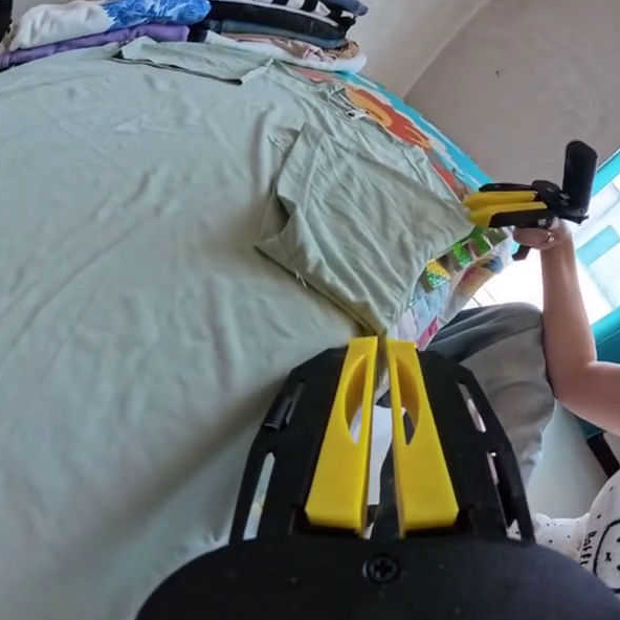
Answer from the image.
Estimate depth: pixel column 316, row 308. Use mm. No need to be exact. In camera coordinates, pixel column 316, row 308 has a depth of 215 mm.
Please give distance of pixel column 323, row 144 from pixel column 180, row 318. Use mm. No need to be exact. The vector from pixel column 323, row 144 to pixel column 180, row 318 has a length of 320 mm.
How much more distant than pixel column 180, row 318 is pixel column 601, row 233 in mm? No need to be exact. Subtracting the depth of pixel column 180, row 318 from that of pixel column 601, row 233 gives 1137 mm.
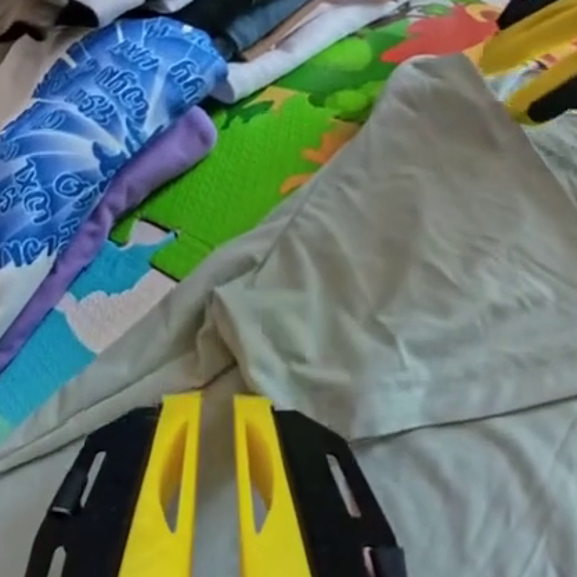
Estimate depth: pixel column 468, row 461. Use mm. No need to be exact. In camera coordinates, pixel column 468, row 461 has a depth of 197 mm.
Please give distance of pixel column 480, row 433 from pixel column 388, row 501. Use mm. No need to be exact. The vector from pixel column 480, row 433 to pixel column 388, row 501 has a length of 68 mm.
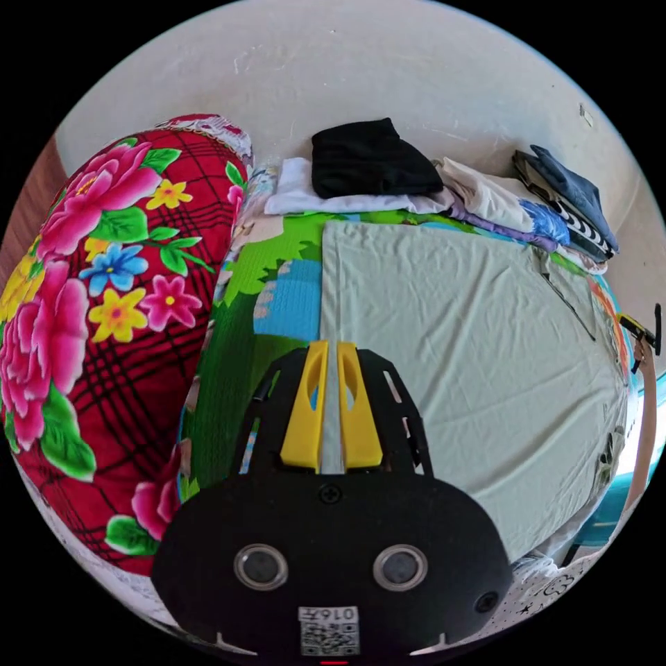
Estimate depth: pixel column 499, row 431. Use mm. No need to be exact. In camera coordinates, pixel column 499, row 431 has a depth of 195 mm.
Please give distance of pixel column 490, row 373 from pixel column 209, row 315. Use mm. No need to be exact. The vector from pixel column 490, row 373 to pixel column 209, row 315 has a length of 421 mm.
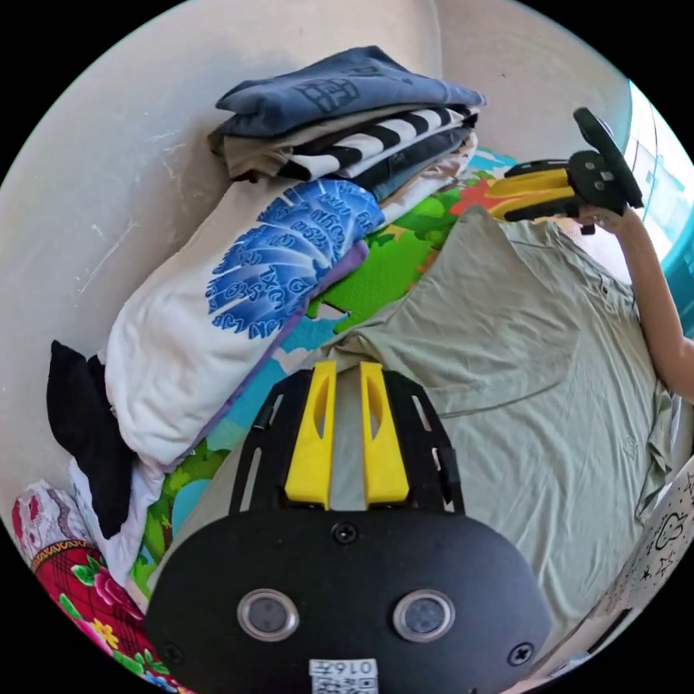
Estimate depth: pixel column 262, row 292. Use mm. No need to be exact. In camera coordinates, pixel column 262, row 292 has a depth of 203 mm.
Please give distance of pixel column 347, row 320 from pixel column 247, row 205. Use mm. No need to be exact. The vector from pixel column 347, row 320 to pixel column 247, row 205 has a length of 284 mm.
